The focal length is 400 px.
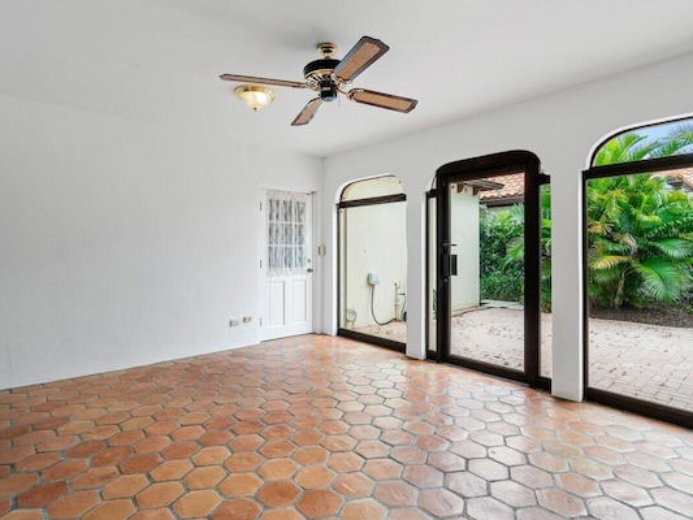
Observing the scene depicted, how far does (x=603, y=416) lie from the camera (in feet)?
10.0

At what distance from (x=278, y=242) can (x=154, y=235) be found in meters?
1.68

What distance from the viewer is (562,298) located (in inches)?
135

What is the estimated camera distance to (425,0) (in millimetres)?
2209

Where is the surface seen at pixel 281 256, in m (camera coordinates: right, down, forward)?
(-0.92, -0.05, 5.68)

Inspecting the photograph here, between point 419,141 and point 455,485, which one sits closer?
point 455,485

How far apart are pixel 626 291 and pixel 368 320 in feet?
10.7

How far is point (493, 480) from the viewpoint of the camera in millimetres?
2230

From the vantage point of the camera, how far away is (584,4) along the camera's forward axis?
2233 mm

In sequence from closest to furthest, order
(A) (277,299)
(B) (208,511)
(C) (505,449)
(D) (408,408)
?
(B) (208,511) < (C) (505,449) < (D) (408,408) < (A) (277,299)

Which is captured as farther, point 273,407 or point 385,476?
point 273,407

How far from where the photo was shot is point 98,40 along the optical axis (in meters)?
2.61

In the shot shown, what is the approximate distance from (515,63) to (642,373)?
293 cm

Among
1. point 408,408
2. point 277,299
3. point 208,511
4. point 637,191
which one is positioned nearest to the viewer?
point 208,511

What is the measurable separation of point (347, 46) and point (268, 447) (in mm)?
2694

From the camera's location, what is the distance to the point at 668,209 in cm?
383

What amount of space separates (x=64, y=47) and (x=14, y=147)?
151 centimetres

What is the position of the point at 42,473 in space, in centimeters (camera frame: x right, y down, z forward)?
(-173, 122, 231)

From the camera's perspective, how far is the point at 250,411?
3176 millimetres

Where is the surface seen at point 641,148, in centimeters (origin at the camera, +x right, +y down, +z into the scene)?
(231, -87, 313)

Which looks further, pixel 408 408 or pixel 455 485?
pixel 408 408

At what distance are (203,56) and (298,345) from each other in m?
3.55

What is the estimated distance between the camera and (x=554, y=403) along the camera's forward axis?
3314 mm
